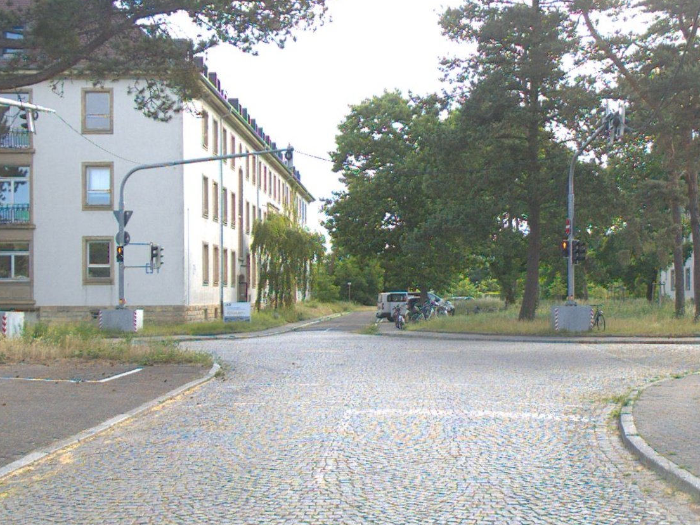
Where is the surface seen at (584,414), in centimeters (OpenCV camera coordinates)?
(320, 198, 1378)

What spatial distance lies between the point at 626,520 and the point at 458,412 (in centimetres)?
652

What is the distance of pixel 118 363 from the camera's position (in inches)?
870

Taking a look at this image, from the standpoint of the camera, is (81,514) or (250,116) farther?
(250,116)

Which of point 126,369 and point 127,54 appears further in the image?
point 126,369

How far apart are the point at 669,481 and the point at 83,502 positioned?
474 centimetres

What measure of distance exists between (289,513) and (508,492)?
1.85 meters

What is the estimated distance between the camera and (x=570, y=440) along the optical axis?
11.0 meters

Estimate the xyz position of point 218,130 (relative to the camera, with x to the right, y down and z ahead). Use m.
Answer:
(-7.55, -7.21, 59.89)

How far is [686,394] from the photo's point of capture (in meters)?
15.4

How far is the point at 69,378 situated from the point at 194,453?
9685 millimetres

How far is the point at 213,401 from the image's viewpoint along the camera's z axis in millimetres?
15991

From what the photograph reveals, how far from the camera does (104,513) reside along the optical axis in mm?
7539

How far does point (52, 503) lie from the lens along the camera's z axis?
318 inches

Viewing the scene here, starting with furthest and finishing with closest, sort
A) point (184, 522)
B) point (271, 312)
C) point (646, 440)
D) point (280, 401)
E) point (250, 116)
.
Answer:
point (250, 116)
point (271, 312)
point (280, 401)
point (646, 440)
point (184, 522)

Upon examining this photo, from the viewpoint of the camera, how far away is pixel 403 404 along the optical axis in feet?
47.8

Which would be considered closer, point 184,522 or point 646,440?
point 184,522

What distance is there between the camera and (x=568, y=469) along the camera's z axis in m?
9.26

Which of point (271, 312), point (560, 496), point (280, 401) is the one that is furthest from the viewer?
point (271, 312)

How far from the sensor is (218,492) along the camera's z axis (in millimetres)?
8219

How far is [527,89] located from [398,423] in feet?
117

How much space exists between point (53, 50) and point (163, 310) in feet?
102

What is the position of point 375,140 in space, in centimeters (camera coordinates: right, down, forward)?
(149, -664, 5864)
